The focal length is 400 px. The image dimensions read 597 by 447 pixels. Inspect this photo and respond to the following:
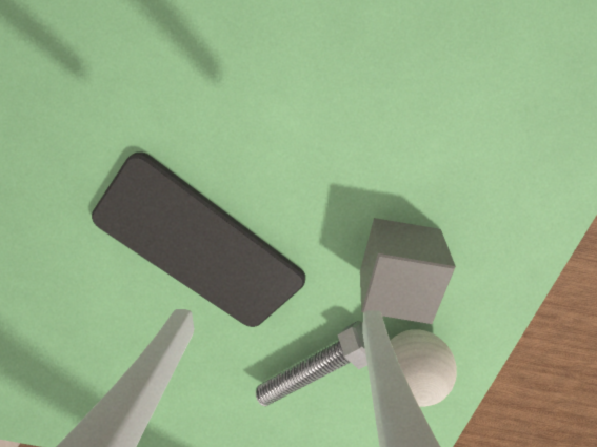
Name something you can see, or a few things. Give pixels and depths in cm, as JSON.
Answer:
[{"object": "bolt", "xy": [316, 366], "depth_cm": 32.8}, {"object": "cube", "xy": [404, 270], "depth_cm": 24.2}, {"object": "ball", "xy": [425, 365], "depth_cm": 28.1}, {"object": "phone", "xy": [195, 241], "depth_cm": 29.6}]

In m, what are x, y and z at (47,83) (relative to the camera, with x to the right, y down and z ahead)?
(-0.157, -0.088, 0.259)

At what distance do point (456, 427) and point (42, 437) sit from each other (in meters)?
0.455

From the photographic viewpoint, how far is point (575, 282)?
47.42 inches

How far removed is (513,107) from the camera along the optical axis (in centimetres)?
23.4

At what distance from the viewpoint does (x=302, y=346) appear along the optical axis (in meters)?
0.349

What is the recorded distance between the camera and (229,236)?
291mm

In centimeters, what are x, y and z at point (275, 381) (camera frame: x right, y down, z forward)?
(-2.0, 13.8, 34.9)

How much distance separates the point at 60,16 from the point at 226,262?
18.2 cm

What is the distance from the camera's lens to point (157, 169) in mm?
271

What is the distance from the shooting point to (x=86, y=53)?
247 mm

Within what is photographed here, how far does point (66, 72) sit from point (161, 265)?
0.143m

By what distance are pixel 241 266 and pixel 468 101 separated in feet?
0.623

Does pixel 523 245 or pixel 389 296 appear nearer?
pixel 389 296

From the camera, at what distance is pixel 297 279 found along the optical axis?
0.994ft

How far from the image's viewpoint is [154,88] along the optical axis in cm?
25.3
